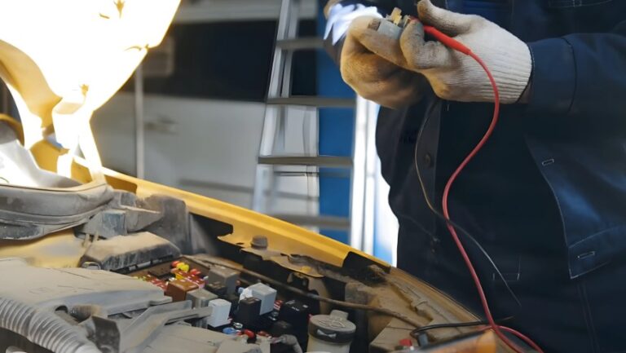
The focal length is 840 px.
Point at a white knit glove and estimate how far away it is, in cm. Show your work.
Position in the image: (377, 70)
Endpoints: (346, 35), (410, 103)
Size in pixels = sqrt((410 - 346)^2 + (103 - 35)^2) = 93 px
Real size: about 12.0 cm
Depth = focal length * real size / size in pixels = 840 * 12.0 / 93 = 108.4 cm
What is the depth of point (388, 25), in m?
0.96
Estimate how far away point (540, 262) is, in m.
1.06
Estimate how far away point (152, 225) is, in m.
1.20
